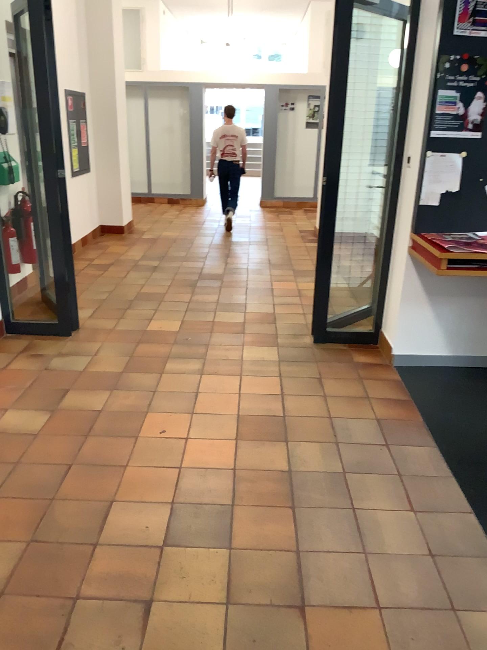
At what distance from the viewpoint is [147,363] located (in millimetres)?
3578

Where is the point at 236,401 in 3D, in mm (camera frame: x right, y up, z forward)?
(-38, -479, 3119)

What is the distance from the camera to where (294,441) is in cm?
273

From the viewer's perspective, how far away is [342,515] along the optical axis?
2217 millimetres

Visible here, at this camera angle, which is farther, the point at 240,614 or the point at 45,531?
the point at 45,531

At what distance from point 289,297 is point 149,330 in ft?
4.72

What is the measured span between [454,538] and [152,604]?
1170 millimetres

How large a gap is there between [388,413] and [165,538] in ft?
4.90

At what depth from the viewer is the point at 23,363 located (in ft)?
11.7

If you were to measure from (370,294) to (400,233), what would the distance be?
136 cm

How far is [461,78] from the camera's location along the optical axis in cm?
303

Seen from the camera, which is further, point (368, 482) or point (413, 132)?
point (413, 132)

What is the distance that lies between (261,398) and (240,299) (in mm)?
1833

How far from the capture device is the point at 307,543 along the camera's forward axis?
206 cm

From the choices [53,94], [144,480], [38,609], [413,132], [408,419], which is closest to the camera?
[38,609]

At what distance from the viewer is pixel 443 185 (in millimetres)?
3189

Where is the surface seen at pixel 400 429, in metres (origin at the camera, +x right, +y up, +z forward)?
(0.84, -0.59, 2.87)

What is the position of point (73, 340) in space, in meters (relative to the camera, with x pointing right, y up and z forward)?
(-1.22, -0.16, 3.92)

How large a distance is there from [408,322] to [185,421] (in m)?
1.64

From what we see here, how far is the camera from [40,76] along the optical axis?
3.46 metres

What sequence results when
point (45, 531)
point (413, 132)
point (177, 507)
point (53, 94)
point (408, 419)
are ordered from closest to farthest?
point (45, 531) < point (177, 507) < point (408, 419) < point (413, 132) < point (53, 94)

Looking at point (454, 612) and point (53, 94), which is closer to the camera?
point (454, 612)

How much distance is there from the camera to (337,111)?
3.51 m
